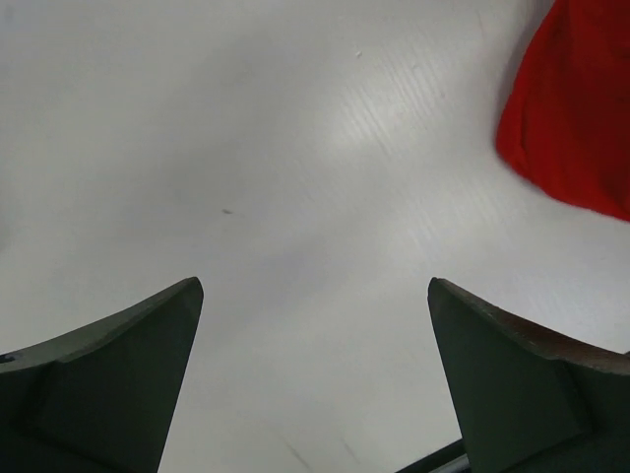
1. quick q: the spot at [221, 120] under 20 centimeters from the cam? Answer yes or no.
no
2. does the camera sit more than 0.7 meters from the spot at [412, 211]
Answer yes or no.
no
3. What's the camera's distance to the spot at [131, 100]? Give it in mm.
The spot at [131, 100] sits about 253 millimeters away.
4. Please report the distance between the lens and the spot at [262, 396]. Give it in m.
Estimated at 0.318 meters.
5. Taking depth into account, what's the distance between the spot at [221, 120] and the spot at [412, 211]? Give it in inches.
It's about 5.6 inches.
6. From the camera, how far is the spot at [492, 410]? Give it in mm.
Maybe 95 millimeters.
